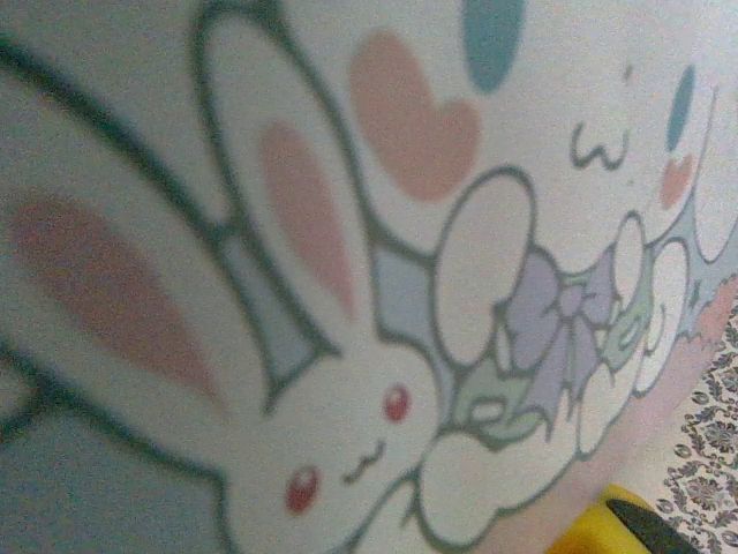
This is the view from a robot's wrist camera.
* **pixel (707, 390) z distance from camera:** 47.3 cm
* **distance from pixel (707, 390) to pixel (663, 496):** 12.0 cm
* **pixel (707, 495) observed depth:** 44.9 cm
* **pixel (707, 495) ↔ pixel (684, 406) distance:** 8.6 cm
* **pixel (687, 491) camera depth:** 45.9 cm
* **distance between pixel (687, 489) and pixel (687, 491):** 0.1 cm
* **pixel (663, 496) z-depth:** 46.9 cm
